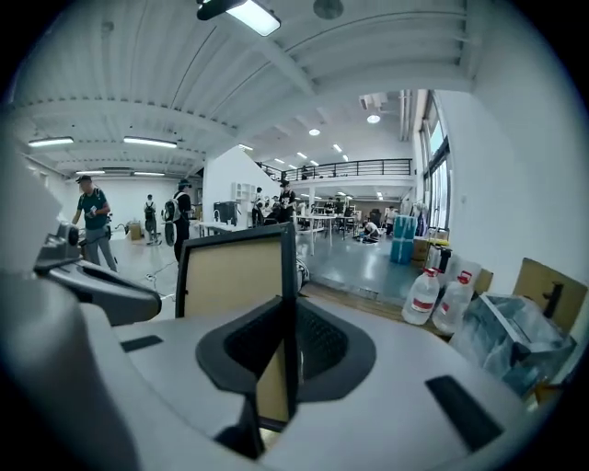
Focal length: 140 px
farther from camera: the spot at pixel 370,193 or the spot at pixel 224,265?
The spot at pixel 370,193 is more distant.
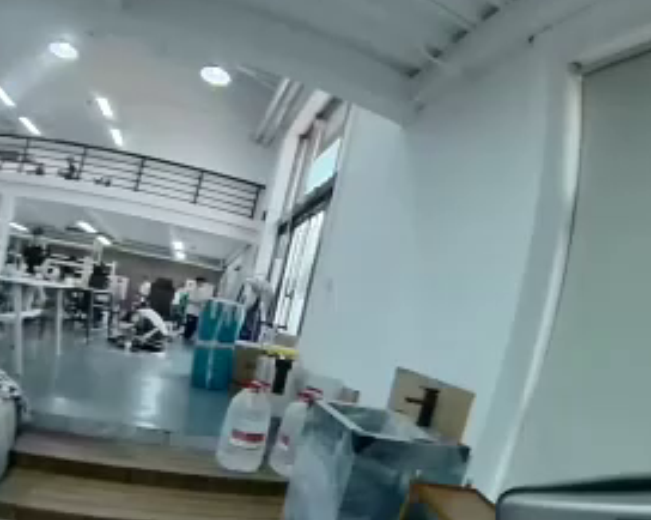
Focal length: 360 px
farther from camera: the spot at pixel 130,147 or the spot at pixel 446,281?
The spot at pixel 130,147 is more distant.
